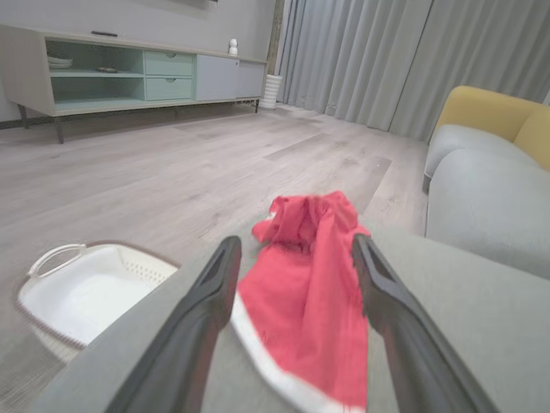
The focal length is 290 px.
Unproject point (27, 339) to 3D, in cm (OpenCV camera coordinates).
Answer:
(-52.7, 28.4, 60.7)

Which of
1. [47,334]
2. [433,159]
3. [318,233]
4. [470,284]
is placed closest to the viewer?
[318,233]

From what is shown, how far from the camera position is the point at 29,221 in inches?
38.23

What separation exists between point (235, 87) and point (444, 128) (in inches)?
73.51

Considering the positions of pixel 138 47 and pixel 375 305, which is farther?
pixel 138 47

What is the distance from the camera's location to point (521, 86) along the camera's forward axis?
9.434 ft

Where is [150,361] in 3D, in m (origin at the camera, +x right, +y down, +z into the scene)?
(-0.027, 0.034, 0.061)

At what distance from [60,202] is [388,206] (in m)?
1.462

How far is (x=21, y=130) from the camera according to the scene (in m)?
1.675

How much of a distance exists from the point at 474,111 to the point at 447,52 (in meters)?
1.125

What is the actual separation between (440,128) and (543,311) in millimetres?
2651

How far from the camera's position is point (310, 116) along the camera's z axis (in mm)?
3615

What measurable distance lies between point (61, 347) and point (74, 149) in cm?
137.6

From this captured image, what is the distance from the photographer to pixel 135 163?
1503 millimetres

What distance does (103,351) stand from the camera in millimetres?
241

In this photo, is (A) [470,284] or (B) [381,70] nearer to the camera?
(A) [470,284]

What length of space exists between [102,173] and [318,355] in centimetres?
142.0

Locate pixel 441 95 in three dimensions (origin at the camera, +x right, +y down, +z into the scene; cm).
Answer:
(196.4, -131.0, 327.7)

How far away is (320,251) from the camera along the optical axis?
0.276 m

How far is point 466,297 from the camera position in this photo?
1.046ft

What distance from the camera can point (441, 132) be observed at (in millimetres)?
2126

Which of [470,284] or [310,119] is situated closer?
[470,284]

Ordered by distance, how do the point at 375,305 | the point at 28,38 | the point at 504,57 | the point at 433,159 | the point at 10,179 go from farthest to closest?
1. the point at 504,57
2. the point at 433,159
3. the point at 28,38
4. the point at 10,179
5. the point at 375,305
